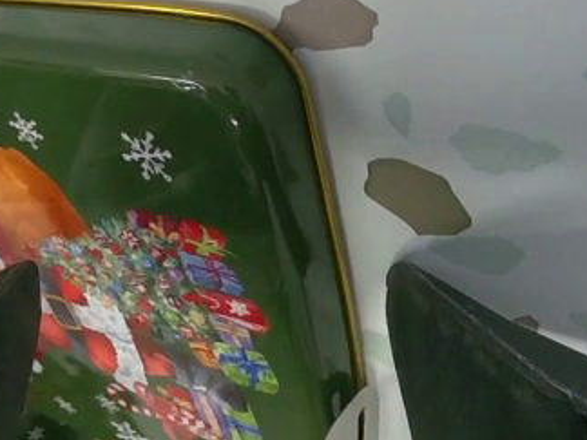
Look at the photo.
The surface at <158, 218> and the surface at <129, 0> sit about 4.4 centimetres from each other.
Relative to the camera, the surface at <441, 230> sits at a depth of 13.9 centimetres.
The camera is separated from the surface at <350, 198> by 14.5 centimetres.
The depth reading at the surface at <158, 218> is 14.8 centimetres.
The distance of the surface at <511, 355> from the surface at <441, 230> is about 4.6 centimetres.
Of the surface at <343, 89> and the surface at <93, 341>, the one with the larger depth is the surface at <93, 341>.
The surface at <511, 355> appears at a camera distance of 9.6 centimetres.
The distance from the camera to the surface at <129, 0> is 13.6 centimetres.
